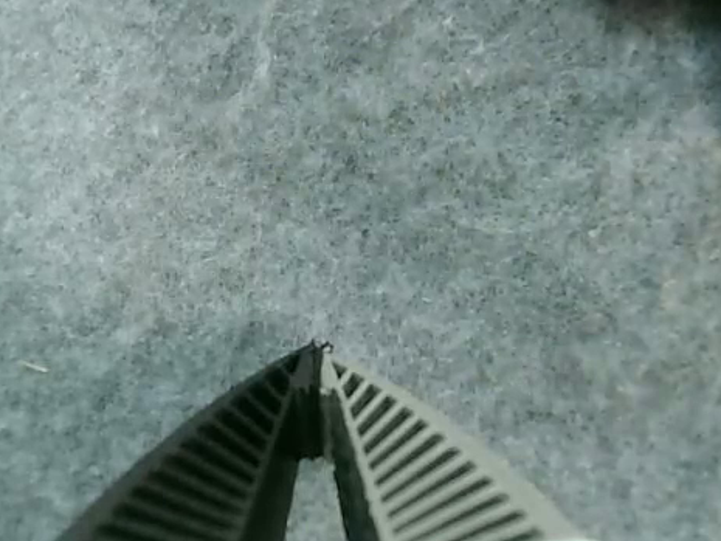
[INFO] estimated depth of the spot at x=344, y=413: 0.109 meters
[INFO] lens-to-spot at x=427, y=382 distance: 0.139 meters
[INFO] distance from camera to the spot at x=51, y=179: 0.151 meters
